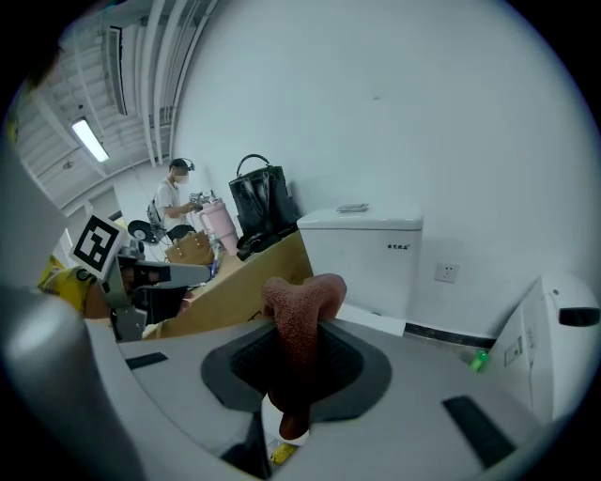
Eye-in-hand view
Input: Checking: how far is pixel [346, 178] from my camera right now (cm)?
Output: 49.3 cm
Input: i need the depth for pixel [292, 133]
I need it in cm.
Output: 53.7 cm
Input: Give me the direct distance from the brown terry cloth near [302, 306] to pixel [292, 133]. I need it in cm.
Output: 69.4 cm
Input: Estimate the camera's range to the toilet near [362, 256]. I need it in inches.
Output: 14.3 in
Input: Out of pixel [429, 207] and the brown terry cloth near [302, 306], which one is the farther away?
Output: pixel [429, 207]
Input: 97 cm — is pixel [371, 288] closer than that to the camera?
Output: yep
